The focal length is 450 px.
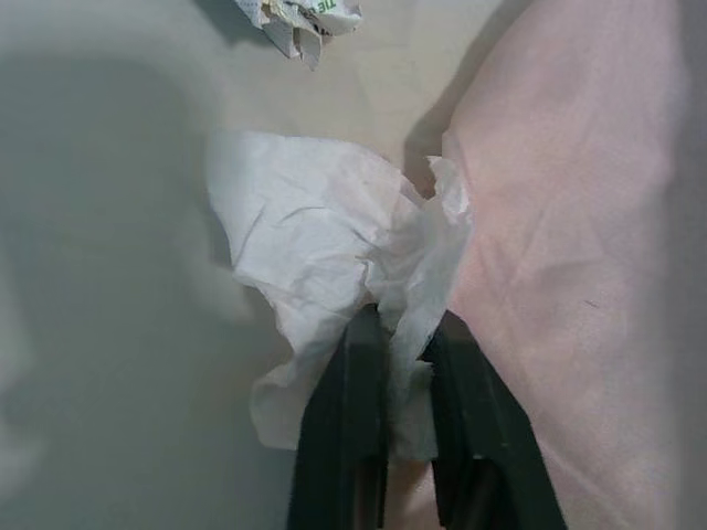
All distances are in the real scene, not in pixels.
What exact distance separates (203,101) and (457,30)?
0.229 ft

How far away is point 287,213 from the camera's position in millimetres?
92

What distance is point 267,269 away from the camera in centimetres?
9.1

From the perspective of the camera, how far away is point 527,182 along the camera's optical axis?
0.11m

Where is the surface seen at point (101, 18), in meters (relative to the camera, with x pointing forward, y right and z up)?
(0.108, -0.061, 0.059)

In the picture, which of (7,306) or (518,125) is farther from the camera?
(518,125)

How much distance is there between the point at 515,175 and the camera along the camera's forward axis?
11.3 centimetres

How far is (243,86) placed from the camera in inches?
4.31

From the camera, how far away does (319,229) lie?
0.10 meters

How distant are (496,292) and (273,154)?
0.191ft

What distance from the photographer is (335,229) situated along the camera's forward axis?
0.10 meters

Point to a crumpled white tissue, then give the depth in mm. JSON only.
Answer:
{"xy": [319, 231], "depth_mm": 96}

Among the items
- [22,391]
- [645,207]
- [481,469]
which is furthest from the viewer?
[645,207]

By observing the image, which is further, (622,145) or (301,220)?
(622,145)

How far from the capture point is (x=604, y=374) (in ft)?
0.32

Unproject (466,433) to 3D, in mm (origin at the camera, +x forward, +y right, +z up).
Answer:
(69, 17, -26)

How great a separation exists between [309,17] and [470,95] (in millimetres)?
49

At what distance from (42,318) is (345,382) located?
0.221 feet
